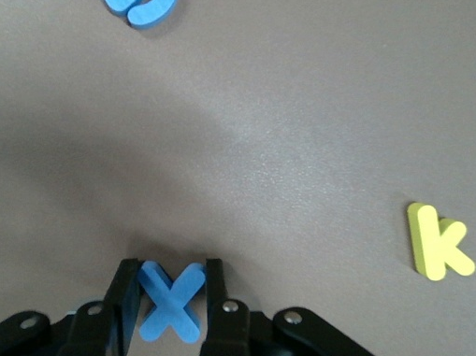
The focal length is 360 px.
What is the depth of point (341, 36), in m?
0.160
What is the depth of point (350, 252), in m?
0.161
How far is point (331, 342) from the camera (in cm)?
9.8
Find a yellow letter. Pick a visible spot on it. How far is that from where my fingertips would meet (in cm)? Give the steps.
Where the fingertips would meet: at (171, 278), depth: about 16.4 cm
Yellow letter: at (435, 239), depth: about 15.5 cm
Ahead = object depth - fingertip depth = 15.5 - 16.4 = -0.9 cm
Right of the fingertips: about 11.4 cm
Down from the fingertips: about -2.0 cm
Distance = sqrt(ahead^2 + right^2 + down^2) = sqrt((-0.9)^2 + 11.4^2 + (-2.0)^2) = 11.6 cm
